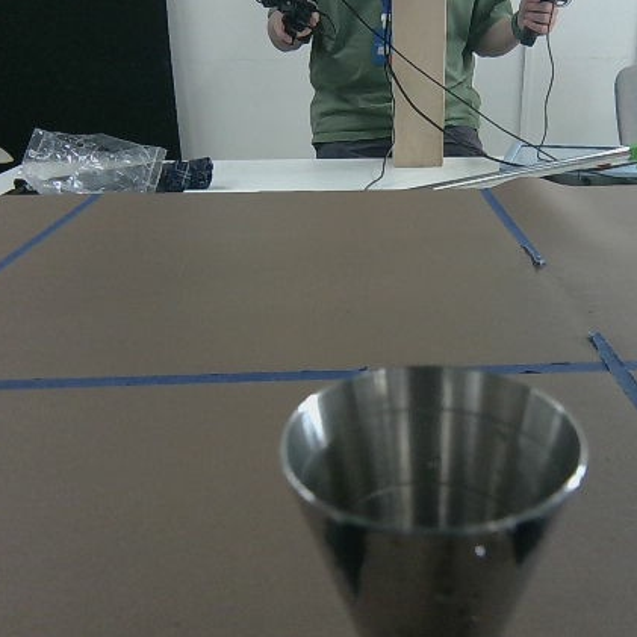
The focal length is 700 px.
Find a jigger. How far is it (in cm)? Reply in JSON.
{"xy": [433, 474], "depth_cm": 13.0}
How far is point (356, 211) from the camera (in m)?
0.67
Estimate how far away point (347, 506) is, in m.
0.12
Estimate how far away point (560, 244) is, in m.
0.57
